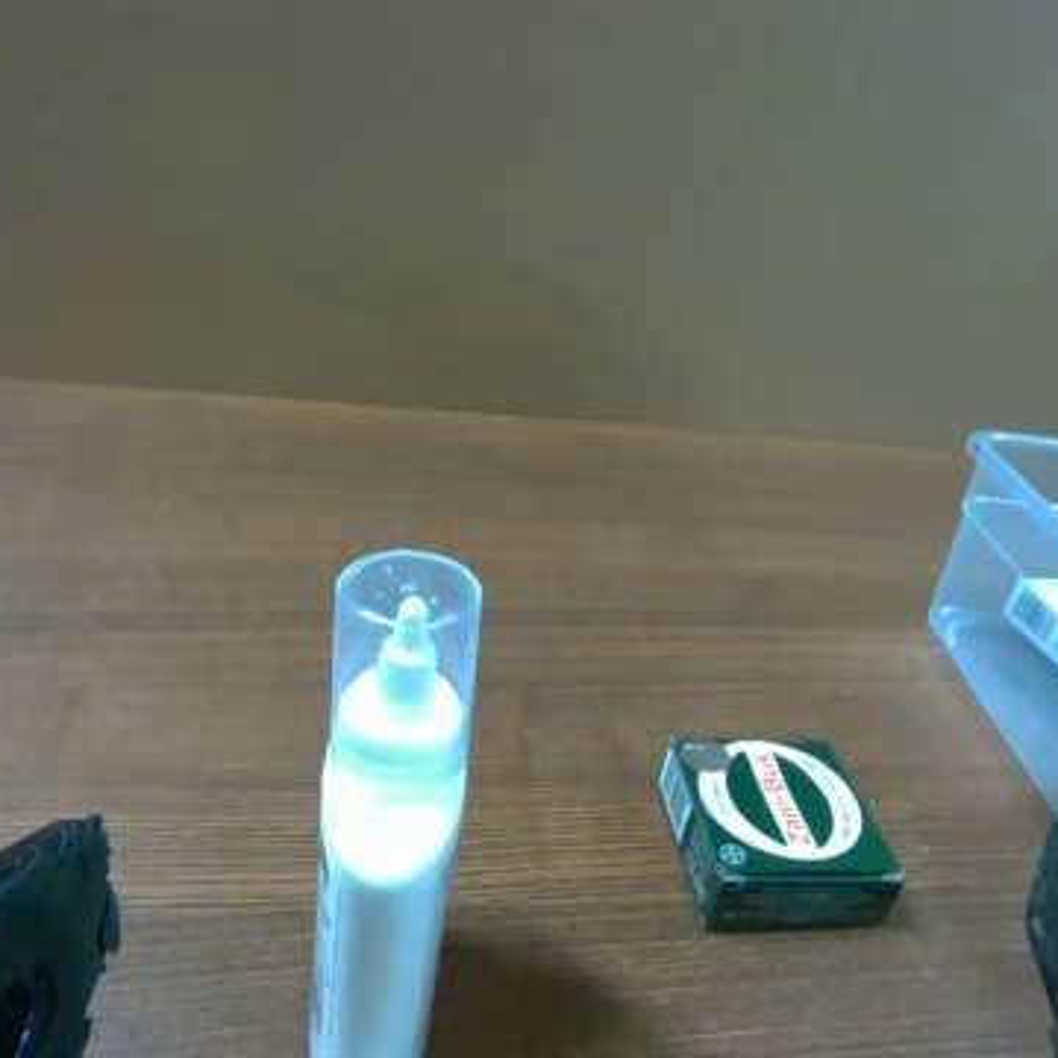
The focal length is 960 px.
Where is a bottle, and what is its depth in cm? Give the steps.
Position in the image: (404, 871)
Opposite edges: (323, 800), (463, 811)
Size in the image = √((463 − 323)² + (811 − 800)²) = 140 px
Physical size ≈ 2.8 cm
Distance from the camera = focal length × physical size / size in the image = 960 × 2.8 / 140 = 19.2 cm
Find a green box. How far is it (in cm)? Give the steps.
Position in the image: (789, 853)
Opposite edges: (674, 833), (880, 833)
Size in the image = 880 − 674 = 206 px
Physical size ≈ 6.8 cm
Distance from the camera = focal length × physical size / size in the image = 960 × 6.8 / 206 = 31.7 cm
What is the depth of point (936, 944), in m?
0.31
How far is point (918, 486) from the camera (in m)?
0.64
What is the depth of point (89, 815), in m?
0.30
